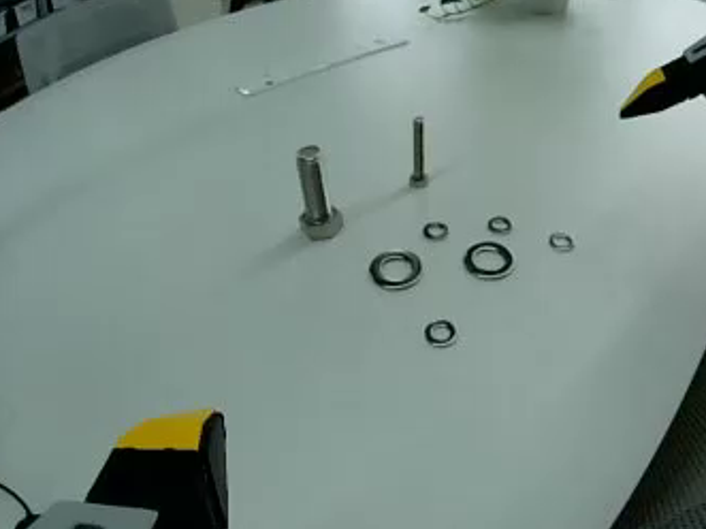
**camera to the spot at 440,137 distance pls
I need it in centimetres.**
43.2

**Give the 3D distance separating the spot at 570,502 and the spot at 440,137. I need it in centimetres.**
35.2

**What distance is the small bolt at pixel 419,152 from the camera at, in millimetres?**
355

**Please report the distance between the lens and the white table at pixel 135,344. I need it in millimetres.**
271

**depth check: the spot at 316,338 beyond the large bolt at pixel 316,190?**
No.

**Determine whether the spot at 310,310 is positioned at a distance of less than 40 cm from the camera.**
Yes.

